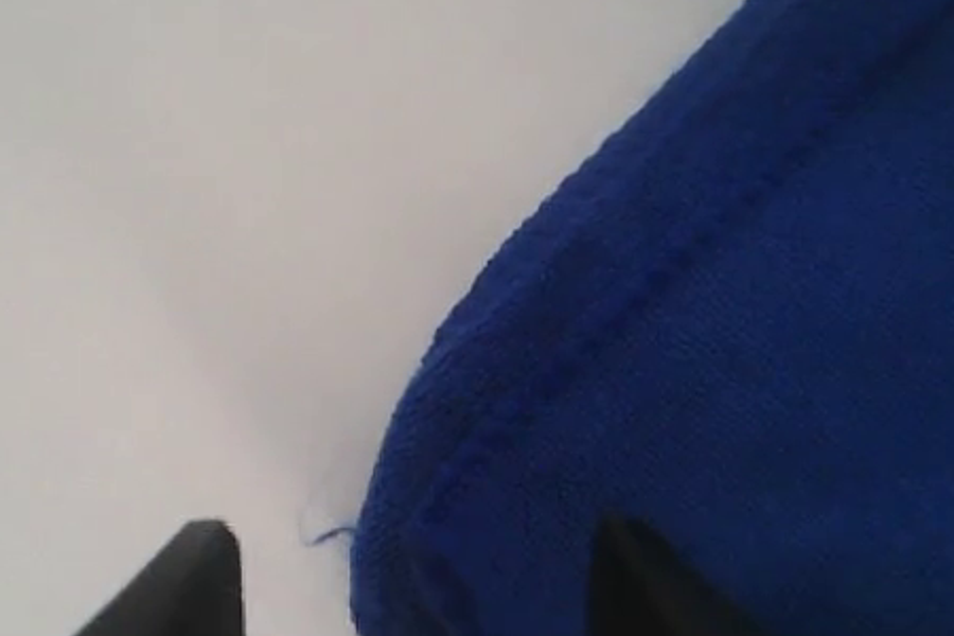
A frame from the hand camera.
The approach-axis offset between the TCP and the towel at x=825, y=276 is 5 centimetres.
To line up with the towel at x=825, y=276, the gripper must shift right.
